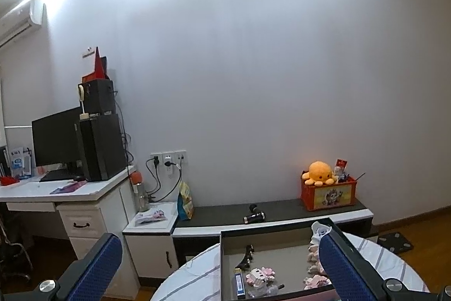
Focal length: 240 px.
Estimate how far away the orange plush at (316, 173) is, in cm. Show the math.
Actual span ≈ 14.6 cm
Edge pixels: (315, 161), (318, 186)
Span in the image = √((318 - 315)² + (186 - 161)²) = 25 px
Depth = focal length × actual span / span in the image = 240 × 14.6 / 25 = 140.2 cm
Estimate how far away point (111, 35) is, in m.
1.360
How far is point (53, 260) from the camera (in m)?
1.602
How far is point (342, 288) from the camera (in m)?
0.080
